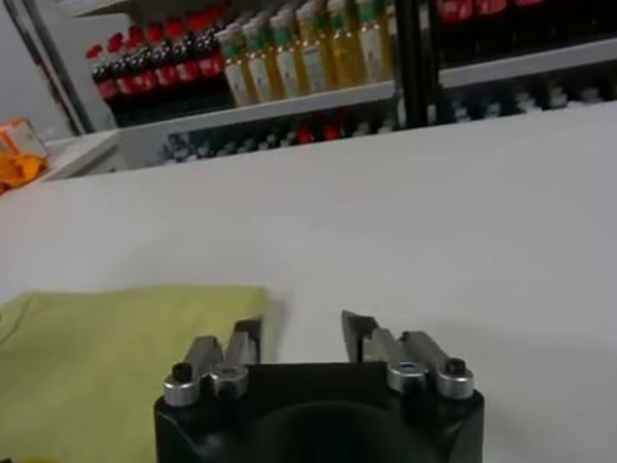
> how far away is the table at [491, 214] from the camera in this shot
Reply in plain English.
The depth is 36.8 centimetres.
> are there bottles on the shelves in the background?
yes, there are rows of bottles on the shelves.
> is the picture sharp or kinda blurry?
kinda soft and blurry
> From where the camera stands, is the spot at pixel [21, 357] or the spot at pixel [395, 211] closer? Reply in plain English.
The spot at pixel [21, 357], I think.
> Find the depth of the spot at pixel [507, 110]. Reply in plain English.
Close to 108.1 centimetres.
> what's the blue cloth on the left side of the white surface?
it's yellow-green, not blue
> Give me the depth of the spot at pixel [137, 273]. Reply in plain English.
Its depth is about 42.3 centimetres.
